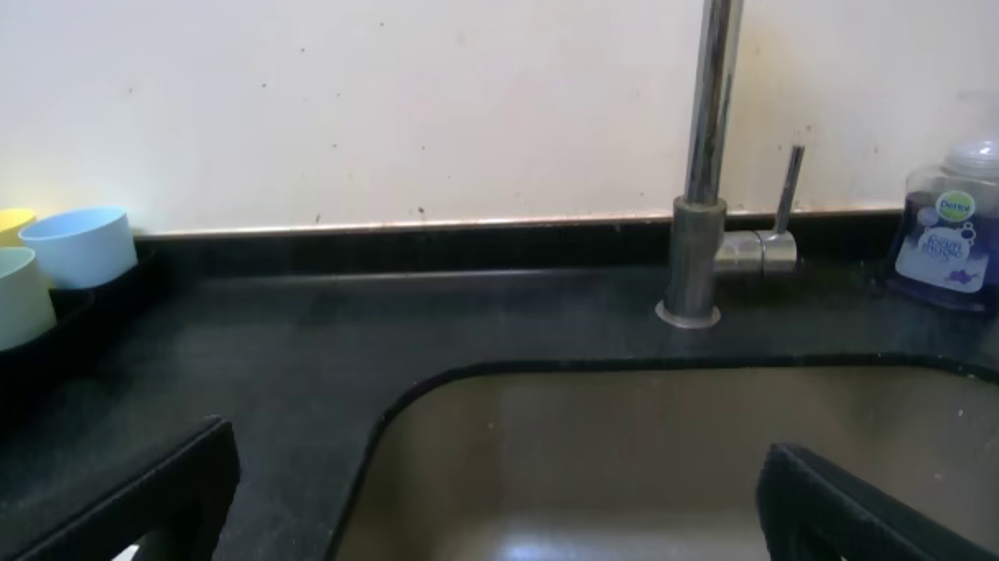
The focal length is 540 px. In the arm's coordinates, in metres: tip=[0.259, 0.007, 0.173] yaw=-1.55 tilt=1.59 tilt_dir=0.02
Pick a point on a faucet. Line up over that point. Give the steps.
Faucet: pixel (708, 150)
Going straight down, the gripper lands: below the image
Gap right in the image ~ 0.133 m
Gap up in the image ~ 0.293 m
Image right, in the arm's axes = (cos(yaw), sin(yaw)) = (cos(-1.55), sin(-1.55)) = (0.021, -1.000)
Image up, in the arm's axes = (-sin(yaw), cos(yaw)) = (1.000, 0.021)
Move = gap right * image right + gap up * image up = 0.133 * (0.021, -1.000) + 0.293 * (1.000, 0.021) = (0.296, -0.127) m
Goal = tip + move = (0.259, 0.007) + (0.296, -0.127) = (0.555, -0.120) m
Distance to move = sqrt(0.296**2 + (-0.127)**2) = 0.322 m
Already lined up (within 0.02 m)? 0.322 >= 0.02, so no
